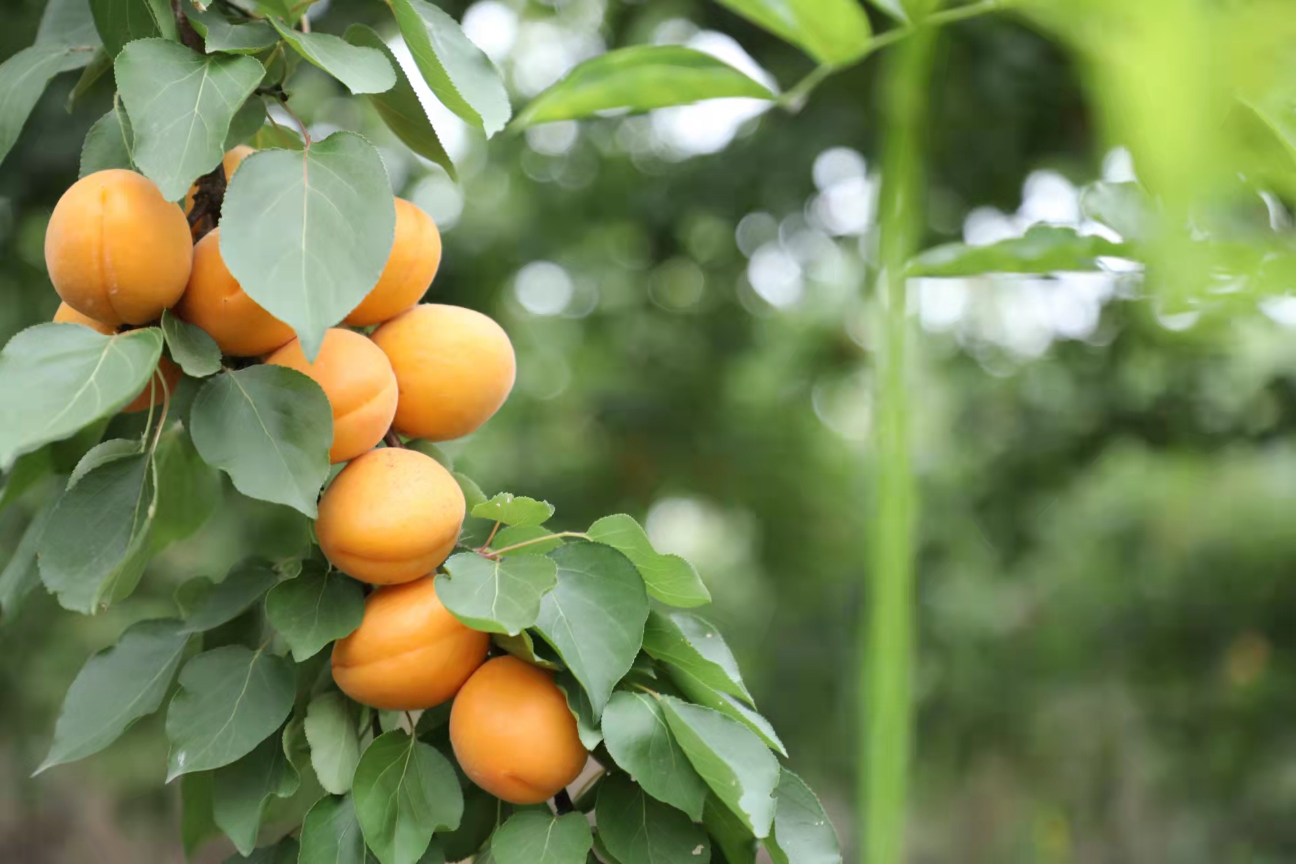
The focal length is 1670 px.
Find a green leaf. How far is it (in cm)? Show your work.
Position in the image: (640, 84)
Endpoints: (518, 115), (762, 84)
Span in pixels = √((762 - 518)² + (115 - 84)²) = 246 px
True span ≈ 7.2 cm
Depth = focal length × true span / span in pixels = 1670 × 7.2 / 246 = 48.9 cm
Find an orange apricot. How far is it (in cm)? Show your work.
Position in the image: (407, 651)
Endpoints: (333, 672), (487, 634)
Span in pixels = √((487 - 333)² + (672 - 634)²) = 159 px
True span ≈ 5.0 cm
Depth = focal length × true span / span in pixels = 1670 × 5.0 / 159 = 52.5 cm
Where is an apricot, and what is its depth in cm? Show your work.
Position in the image: (118, 249)
Endpoints: (86, 176), (149, 320)
Span in pixels = √((149 - 86)² + (320 - 176)²) = 157 px
True span ≈ 4.7 cm
Depth = focal length × true span / span in pixels = 1670 × 4.7 / 157 = 50.0 cm
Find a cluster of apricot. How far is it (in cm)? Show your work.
Position in the image: (377, 484)
Endpoints: (133, 174), (574, 775)
Span in pixels = √((574 - 133)² + (775 - 174)²) = 745 px
True span ≈ 23.5 cm
Depth = focal length × true span / span in pixels = 1670 × 23.5 / 745 = 52.7 cm
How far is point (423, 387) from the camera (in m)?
0.565
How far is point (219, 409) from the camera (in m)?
0.504
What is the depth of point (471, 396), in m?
0.574
